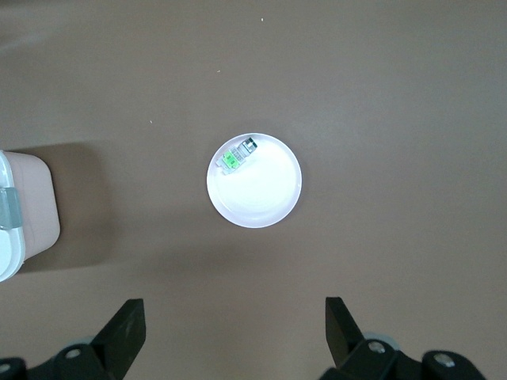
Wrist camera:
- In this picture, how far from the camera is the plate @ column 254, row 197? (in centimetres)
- 61.3 centimetres
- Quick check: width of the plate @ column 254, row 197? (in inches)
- 7.3 inches
